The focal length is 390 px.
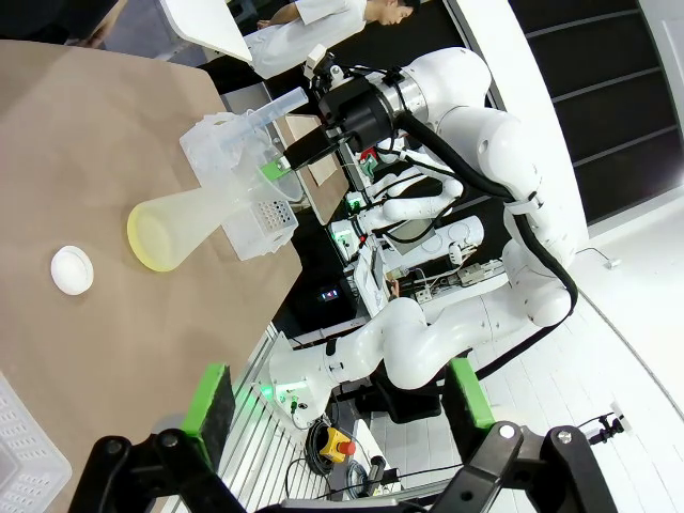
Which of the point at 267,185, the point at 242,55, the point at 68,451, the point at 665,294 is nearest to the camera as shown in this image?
the point at 68,451

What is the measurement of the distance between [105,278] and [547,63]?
17.454 ft

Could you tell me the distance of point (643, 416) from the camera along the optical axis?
79.32 inches

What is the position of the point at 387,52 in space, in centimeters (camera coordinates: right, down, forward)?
(61.8, -273.8, 449.2)

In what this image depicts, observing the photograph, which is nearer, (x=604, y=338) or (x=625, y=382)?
(x=625, y=382)

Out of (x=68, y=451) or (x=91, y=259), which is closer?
(x=68, y=451)

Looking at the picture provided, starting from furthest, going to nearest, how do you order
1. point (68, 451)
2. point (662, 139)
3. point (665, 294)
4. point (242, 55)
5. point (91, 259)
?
1. point (662, 139)
2. point (665, 294)
3. point (242, 55)
4. point (91, 259)
5. point (68, 451)

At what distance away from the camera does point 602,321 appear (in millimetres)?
3161

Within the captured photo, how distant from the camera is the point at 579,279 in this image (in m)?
3.96

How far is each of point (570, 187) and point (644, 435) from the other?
346.4 centimetres

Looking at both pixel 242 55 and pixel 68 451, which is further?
pixel 242 55

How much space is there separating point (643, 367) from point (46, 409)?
3.58 m

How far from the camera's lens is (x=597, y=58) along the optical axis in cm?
380.9

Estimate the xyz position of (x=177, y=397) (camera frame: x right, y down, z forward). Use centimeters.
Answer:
(-20.6, 17.0, 44.3)

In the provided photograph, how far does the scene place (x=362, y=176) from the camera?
402.6 centimetres

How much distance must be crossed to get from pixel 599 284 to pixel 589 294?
0.22 m

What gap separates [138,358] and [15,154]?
0.28 metres

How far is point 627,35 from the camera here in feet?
11.70

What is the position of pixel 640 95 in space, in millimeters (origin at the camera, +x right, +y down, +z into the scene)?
(4214, -2351, 3843)

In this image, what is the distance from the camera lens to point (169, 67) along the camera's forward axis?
0.70 m

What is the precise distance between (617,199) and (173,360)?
586.2cm

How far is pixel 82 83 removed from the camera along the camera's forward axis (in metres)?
0.43

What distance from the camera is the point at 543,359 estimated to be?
3171 millimetres
